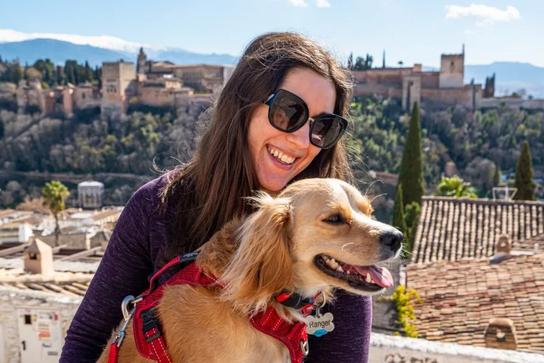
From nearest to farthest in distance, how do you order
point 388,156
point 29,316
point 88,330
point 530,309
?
point 88,330, point 29,316, point 530,309, point 388,156

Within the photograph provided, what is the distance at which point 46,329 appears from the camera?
5047mm

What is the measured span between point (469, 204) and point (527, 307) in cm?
837

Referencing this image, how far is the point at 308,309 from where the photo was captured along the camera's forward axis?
1.92 meters

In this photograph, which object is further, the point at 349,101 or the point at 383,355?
the point at 383,355

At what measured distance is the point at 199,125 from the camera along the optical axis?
2608 mm

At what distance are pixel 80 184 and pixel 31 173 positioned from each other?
494 inches

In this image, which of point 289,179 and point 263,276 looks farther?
point 289,179

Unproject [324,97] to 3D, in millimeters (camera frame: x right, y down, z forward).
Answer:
(206, -329, 2127)

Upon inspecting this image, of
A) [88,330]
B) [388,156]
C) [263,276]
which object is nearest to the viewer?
[263,276]

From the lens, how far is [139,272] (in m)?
2.13

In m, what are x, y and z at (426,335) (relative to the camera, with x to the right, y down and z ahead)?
(2.22, 2.21, 7.79)

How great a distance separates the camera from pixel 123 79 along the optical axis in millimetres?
72358

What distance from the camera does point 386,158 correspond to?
56759 mm

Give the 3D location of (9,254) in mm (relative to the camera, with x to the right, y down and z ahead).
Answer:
(-5254, 1467, 10667)

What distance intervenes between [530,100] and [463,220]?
6130 cm

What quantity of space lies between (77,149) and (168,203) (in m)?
69.2

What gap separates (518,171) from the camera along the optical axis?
28.7m

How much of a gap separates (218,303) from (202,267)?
0.14m

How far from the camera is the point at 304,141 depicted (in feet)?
6.86

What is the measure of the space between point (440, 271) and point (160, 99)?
65.1 metres

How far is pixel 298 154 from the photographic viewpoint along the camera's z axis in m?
2.14

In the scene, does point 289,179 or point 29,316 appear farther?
point 29,316
